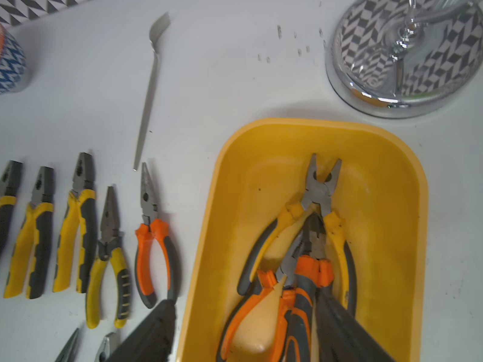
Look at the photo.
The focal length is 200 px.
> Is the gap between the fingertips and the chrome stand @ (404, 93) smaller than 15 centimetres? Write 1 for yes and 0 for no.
0
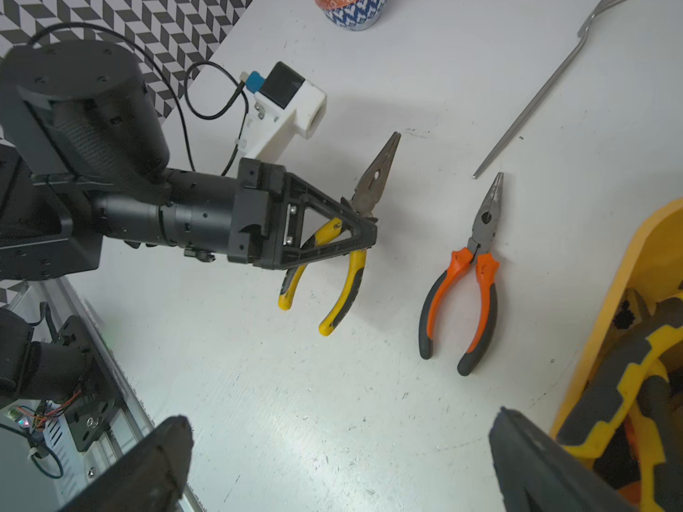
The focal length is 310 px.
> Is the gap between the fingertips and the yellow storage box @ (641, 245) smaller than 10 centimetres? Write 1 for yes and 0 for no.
0
